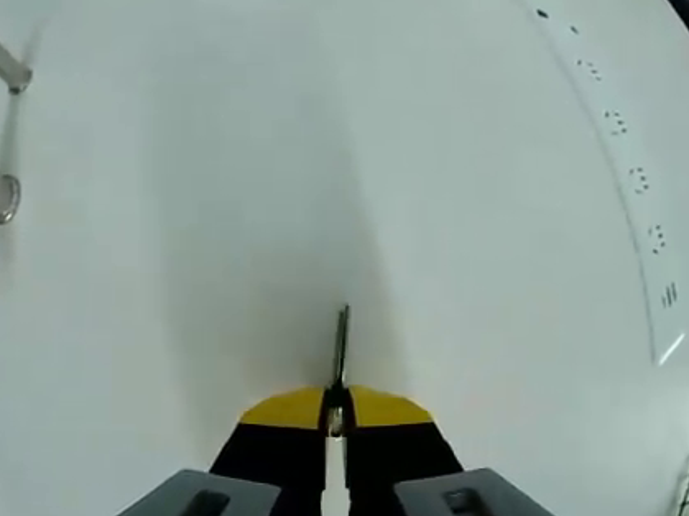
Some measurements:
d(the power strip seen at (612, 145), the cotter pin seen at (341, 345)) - 20.4 centimeters
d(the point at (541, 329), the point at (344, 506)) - 11.4 centimeters
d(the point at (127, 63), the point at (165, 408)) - 15.9 centimeters
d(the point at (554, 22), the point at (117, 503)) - 38.6 centimeters
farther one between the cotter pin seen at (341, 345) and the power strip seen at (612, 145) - the power strip
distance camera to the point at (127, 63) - 12.7 centimeters
